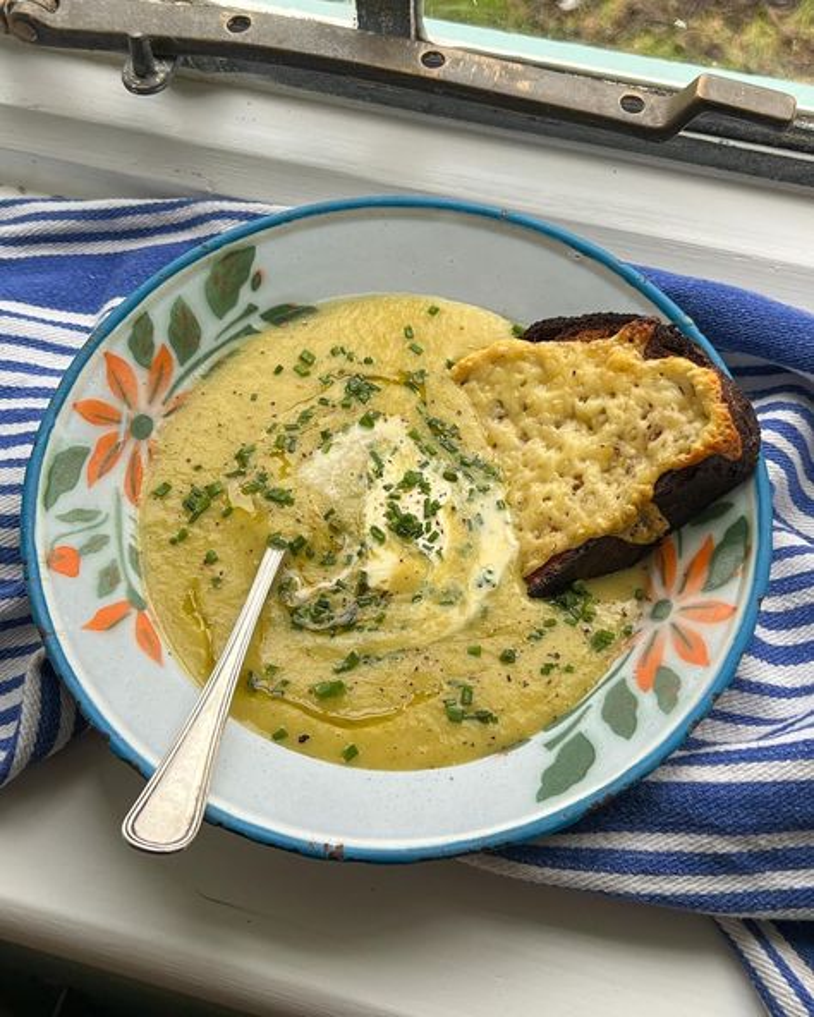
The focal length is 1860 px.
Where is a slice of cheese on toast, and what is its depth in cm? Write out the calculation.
Pixel: (603, 438)
Endpoints: (493, 449), (754, 425)
Span in pixels = sqrt((754 - 493)**2 + (449 - 425)**2) = 262 px
True span ~ 8.7 cm
Depth = focal length * true span / span in pixels = 1860 * 8.7 / 262 = 61.8 cm
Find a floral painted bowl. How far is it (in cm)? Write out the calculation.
Pixel: (110, 554)
Endpoints: (85, 347), (677, 744)
Span in pixels = sqrt((677 - 85)**2 + (744 - 347)**2) = 713 px
True span ~ 23.4 cm
Depth = focal length * true span / span in pixels = 1860 * 23.4 / 713 = 61.0 cm
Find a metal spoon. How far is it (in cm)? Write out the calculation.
Pixel: (198, 741)
Endpoints: (153, 851), (277, 552)
Span in pixels = sqrt((277 - 153)**2 + (851 - 552)**2) = 324 px
True span ~ 9.8 cm
Depth = focal length * true span / span in pixels = 1860 * 9.8 / 324 = 56.3 cm
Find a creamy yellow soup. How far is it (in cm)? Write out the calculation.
Pixel: (364, 543)
Endpoints: (237, 351), (502, 746)
Span in pixels = sqrt((502 - 237)**2 + (746 - 351)**2) = 476 px
True span ~ 15.8 cm
Depth = focal length * true span / span in pixels = 1860 * 15.8 / 476 = 61.7 cm
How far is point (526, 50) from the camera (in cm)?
71.4
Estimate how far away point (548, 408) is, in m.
0.630
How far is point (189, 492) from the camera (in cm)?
63.1
